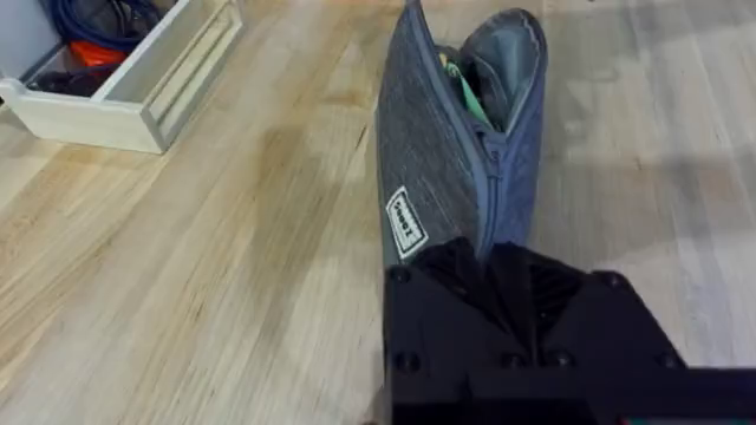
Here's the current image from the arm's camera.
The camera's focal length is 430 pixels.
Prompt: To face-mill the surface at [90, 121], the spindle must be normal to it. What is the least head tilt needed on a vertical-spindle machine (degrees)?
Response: 89

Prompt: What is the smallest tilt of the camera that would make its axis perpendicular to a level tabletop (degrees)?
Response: 37

